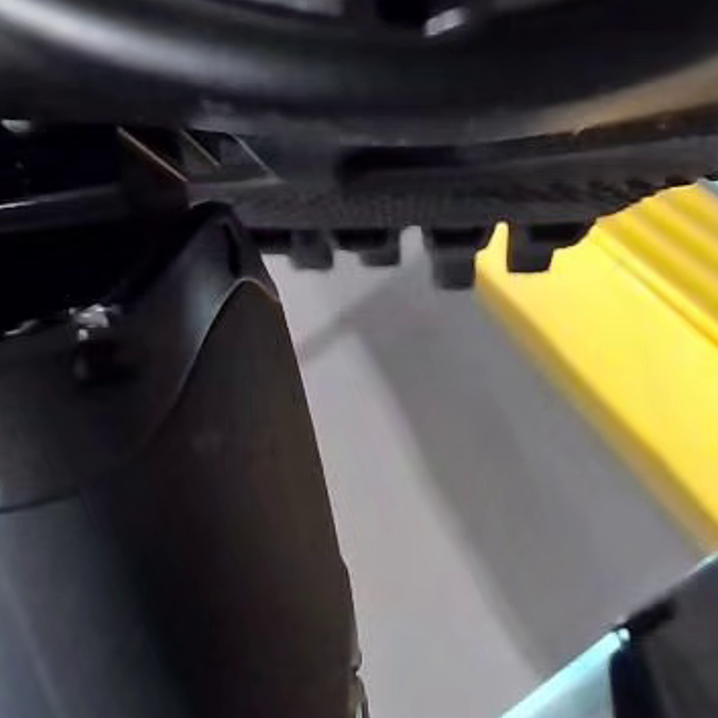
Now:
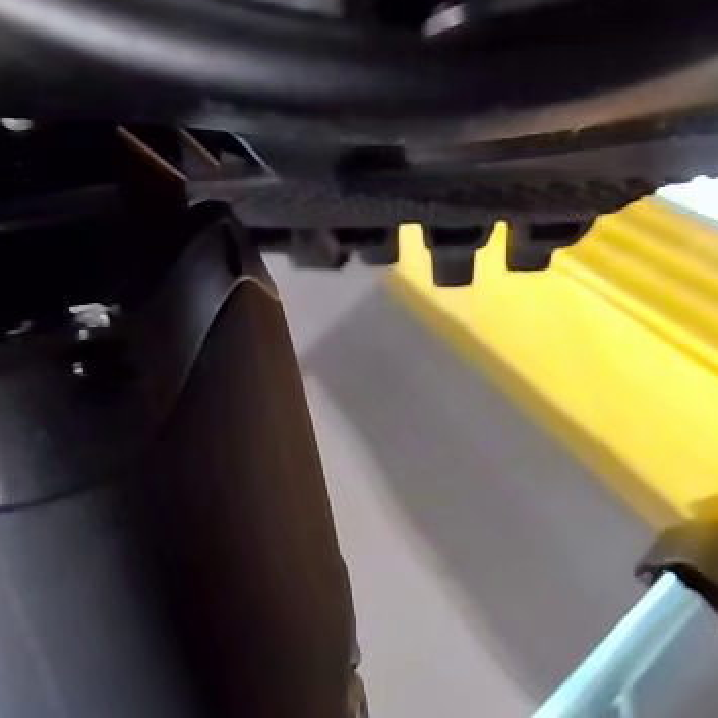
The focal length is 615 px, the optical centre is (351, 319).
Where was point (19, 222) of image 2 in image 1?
on the gripper
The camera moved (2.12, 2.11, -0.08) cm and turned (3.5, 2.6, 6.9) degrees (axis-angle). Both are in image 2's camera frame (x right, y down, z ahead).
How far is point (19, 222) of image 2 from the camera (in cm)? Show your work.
Match in image 1: it moves with the camera, so can't triangulate
Estimated depth ≈ 6.5 cm
